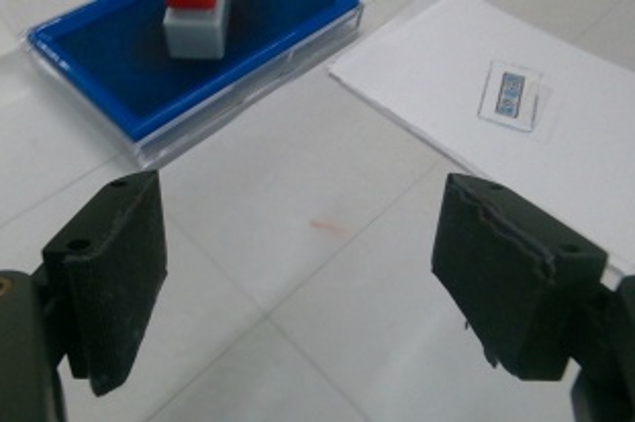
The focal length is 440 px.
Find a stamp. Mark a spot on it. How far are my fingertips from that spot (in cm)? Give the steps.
Where the fingertips would meet: at (291, 225), depth ≈ 10.8 cm
Stamp: at (197, 27), depth ≈ 17.8 cm
Ahead = object depth - fingertip depth = 17.8 - 10.8 = 7.0 cm
Right of the fingertips ≈ -3.5 cm
Down from the fingertips ≈ -8.3 cm
Total distance = √(ahead² + right² + down²) = √(7.0² + (-3.5)² + (-8.3)²) = 11.4 cm
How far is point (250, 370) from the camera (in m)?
0.140
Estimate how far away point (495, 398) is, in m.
0.138
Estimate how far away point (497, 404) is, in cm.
13.7
